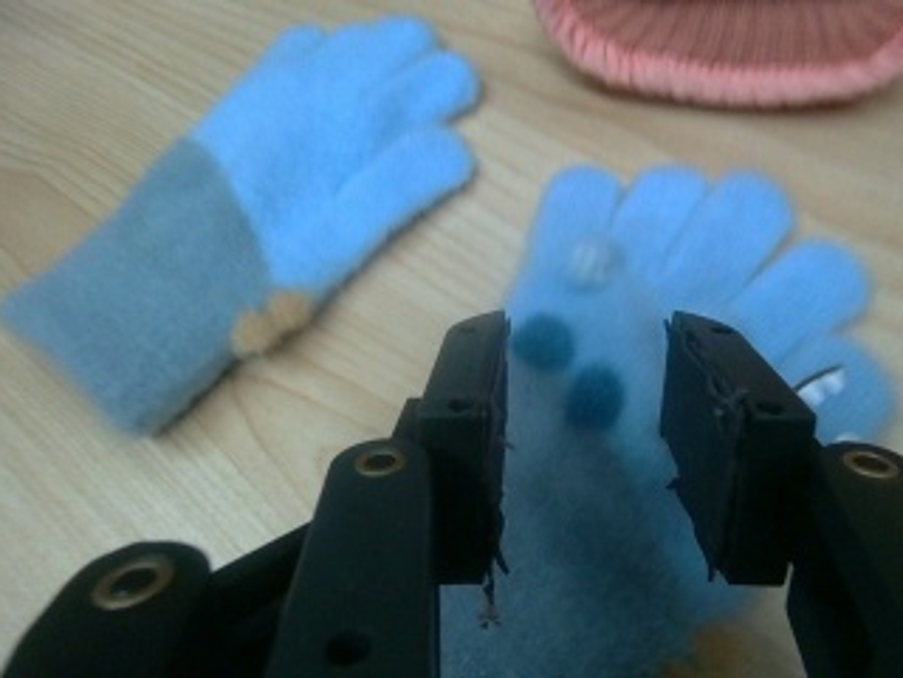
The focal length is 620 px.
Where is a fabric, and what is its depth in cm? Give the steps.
Position in the image: (323, 156)
Edge pixels: (81, 386), (438, 47)
Size in the image = √((438 − 81)² + (386 − 47)²) = 492 px
Actual size ≈ 13.0 cm
Depth = focal length × actual size ÷ size in the image = 620 × 13.0 ÷ 492 = 16.4 cm
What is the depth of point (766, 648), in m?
0.10
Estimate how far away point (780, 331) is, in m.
0.13
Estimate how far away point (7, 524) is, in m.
0.13
